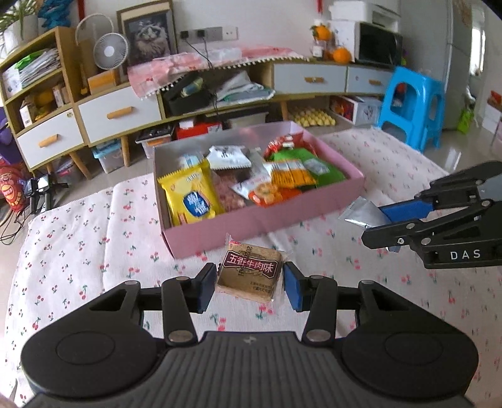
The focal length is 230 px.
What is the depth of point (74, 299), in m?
0.20
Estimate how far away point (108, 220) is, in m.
0.29
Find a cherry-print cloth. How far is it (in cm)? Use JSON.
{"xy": [78, 251], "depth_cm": 25.1}
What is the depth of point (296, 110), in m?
1.33
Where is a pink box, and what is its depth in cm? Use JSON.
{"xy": [219, 228], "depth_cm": 23.2}
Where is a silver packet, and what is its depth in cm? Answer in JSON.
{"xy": [364, 215], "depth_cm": 18.2}
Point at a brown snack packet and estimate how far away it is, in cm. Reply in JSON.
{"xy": [251, 271], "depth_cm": 14.7}
